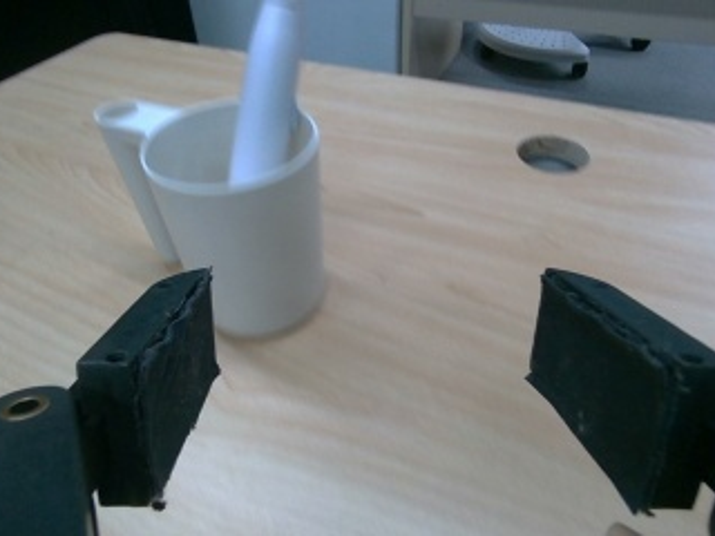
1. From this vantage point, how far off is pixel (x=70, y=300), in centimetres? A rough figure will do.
27
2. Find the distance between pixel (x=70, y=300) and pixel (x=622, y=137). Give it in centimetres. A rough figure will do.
40
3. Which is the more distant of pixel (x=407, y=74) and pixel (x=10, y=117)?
pixel (x=407, y=74)
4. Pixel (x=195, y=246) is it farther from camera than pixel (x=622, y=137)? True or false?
False
